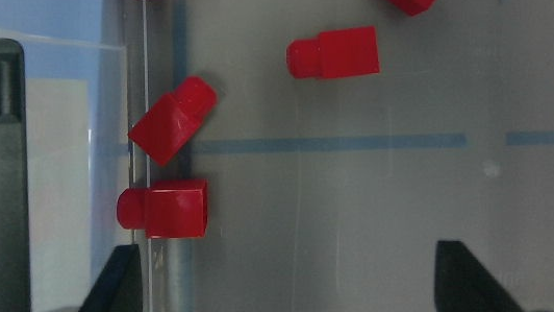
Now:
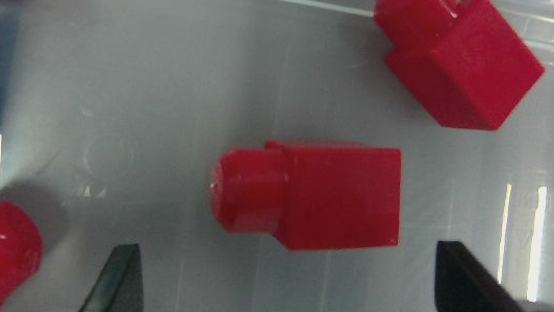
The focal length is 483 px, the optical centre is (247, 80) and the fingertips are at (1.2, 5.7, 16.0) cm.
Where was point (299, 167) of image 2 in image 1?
[323, 41]
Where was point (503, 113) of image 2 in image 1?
[430, 0]
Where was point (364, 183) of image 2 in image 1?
[357, 44]
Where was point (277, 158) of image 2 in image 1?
[313, 41]
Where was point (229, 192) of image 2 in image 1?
[293, 60]
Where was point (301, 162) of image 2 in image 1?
[323, 39]
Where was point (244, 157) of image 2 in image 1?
[298, 43]
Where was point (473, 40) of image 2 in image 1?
out of view
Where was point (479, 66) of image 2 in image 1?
out of view
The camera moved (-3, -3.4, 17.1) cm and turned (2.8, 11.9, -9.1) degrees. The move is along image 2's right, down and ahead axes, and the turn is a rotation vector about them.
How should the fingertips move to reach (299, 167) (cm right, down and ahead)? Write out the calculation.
Match in image 1: (323, 41)
Lens distortion: small
Corrected for the turn = (323, 41) rotated by (-2.8, -11.9, 9.1) degrees = (226, 69)
Shift in y = 69 - 167 = -98 px
Pixels from centre = 69 - 80 = -11 px
Depth = (focal length * move down - pixels from centre * move ahead) / shift = (483 * (-3.4) - (-11) * 17.1) / (-98) = (-1642.2 - (-188.1)) / (-98) = -1454.1 / (-98) = 14.8 cm
Right of the camera = (x - centre x) * depth / focal length = (299 - 247) * 14.8 / 483 = 1.6 cm
Down from the camera = (y - centre y) * depth / focal length = (167 - 80) * 14.8 / 483 = 2.7 cm
Offset = (right, down, depth) - fingertips = (1.6, 2.7, 14.8) - (1.2, 5.7, 16.0) = (0.4, -3.0, -1.2) cm
Would the fingertips close on that exact spot? no
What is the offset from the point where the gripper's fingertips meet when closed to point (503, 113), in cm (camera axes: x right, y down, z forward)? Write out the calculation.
Match in image 1: (430, 0)
Lens distortion: small
Corrected for the turn = (430, 0) rotated by (-2.8, -11.9, 9.1) degrees = (330, 48)
Shift in x = 330 - 503 = -173 px
Pixels from centre = 330 - 247 = 83 px
Depth = (focal length * move right - pixels from centre * move ahead) / shift = (483 * (-3) - 83 * 17.1) / (-173) = (-1449 - 1419.3) / (-173) = -2868.3 / (-173) = 16.6 cm
Right of the camera = (x - centre x) * depth / focal length = (503 - 247) * 16.6 / 483 = 8.8 cm
Down from the camera = (y - centre y) * depth / focal length = (113 - 80) * 16.6 / 483 = 1.1 cm
Offset = (right, down, depth) - fingertips = (8.8, 1.1, 16.6) - (1.2, 5.7, 16.0) = (7.6, -4.6, 0.6) cm
Would the fingertips close on that exact spot? no
